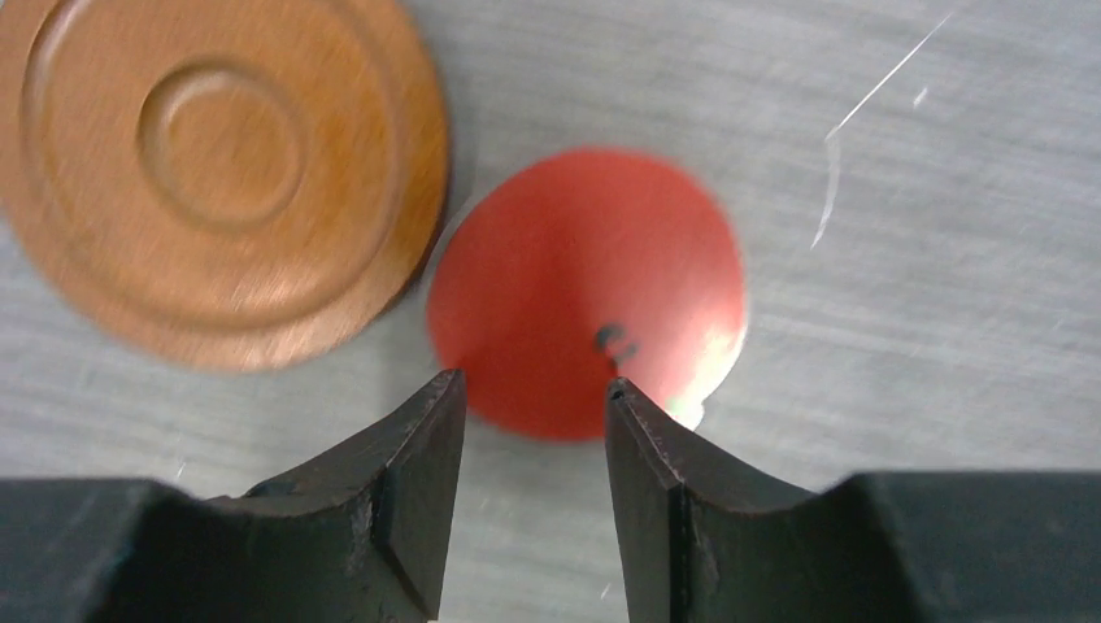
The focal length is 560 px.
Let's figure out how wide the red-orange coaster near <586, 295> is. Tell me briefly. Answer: Approximately 8.2 centimeters.
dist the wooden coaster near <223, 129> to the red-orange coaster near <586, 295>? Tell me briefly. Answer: About 9.7 centimeters.
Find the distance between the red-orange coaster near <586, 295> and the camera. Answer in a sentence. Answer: The red-orange coaster near <586, 295> sits about 14.6 centimeters away.
